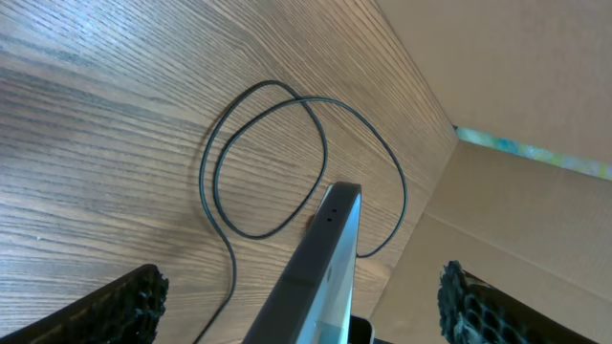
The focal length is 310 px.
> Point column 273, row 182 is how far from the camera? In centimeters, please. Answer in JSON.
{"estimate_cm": 42.1}
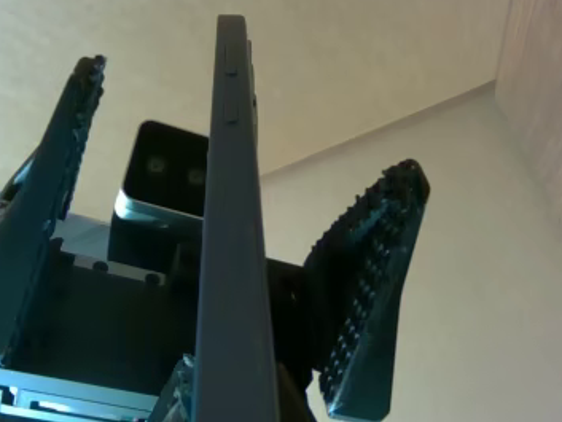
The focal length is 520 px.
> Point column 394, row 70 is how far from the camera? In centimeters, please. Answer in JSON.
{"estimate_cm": 77.6}
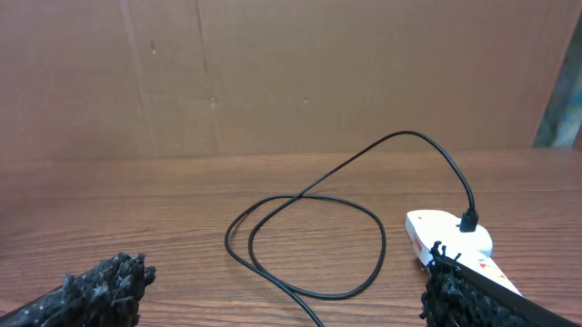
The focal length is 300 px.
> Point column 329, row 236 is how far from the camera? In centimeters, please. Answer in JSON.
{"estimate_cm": 38.9}
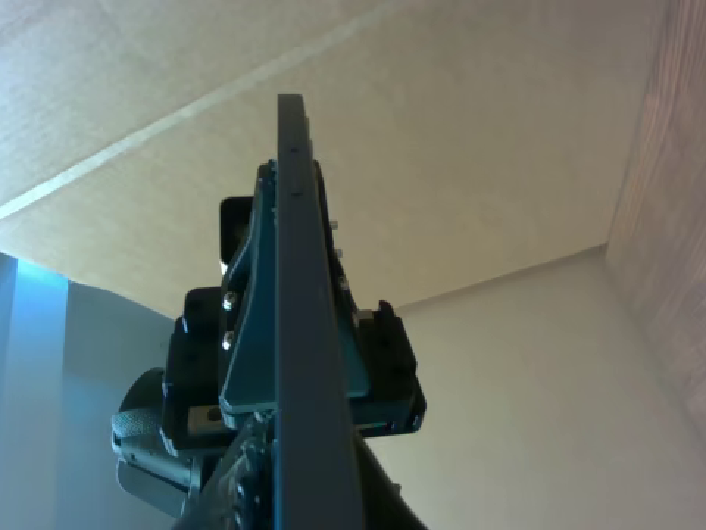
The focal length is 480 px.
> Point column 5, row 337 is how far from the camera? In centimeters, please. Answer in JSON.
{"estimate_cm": 282.1}
